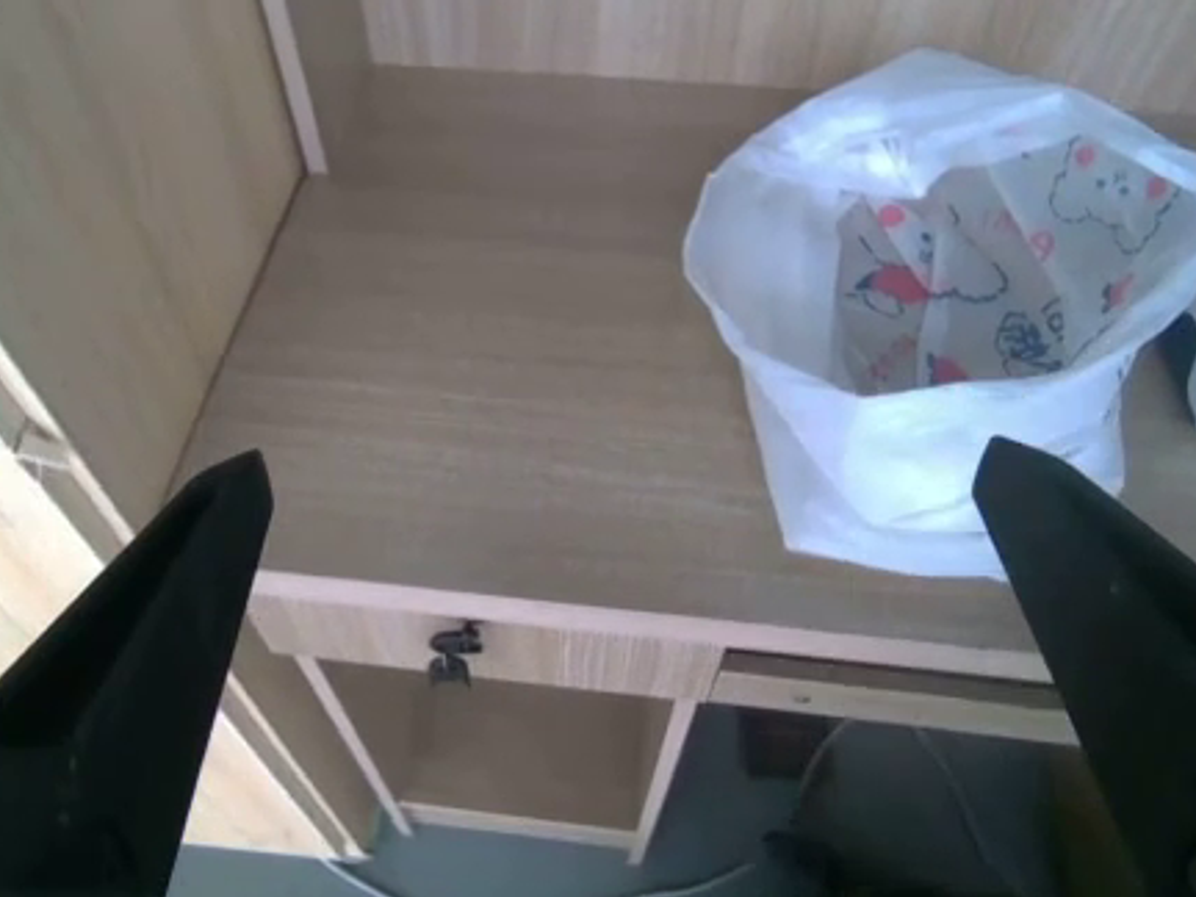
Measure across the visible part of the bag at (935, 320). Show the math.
Real span ~ 25.1 cm
Edge pixels: (696, 218), (1119, 399)
Span in the image = sqrt((1119 - 696)**2 + (399 - 218)**2) = 460 px
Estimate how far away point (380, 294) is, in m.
0.59
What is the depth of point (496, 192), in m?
0.65
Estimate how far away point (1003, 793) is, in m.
1.11
